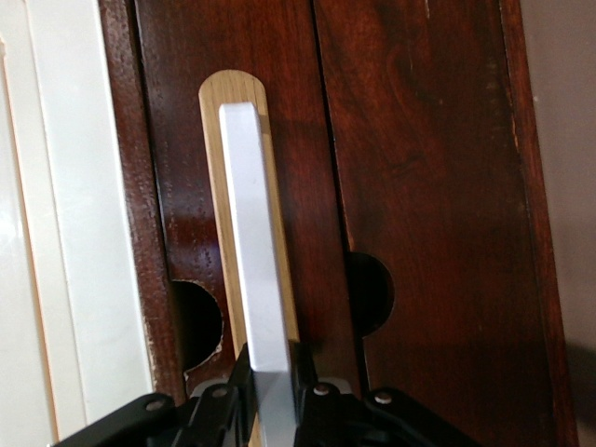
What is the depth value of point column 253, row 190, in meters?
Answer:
0.132 m.
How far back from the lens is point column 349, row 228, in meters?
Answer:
0.166 m.
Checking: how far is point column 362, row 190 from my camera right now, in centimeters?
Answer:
16.6 cm.
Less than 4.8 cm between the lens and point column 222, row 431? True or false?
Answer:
False.
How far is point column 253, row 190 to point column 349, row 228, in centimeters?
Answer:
5.4 cm.
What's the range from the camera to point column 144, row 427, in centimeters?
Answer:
9.8 cm.
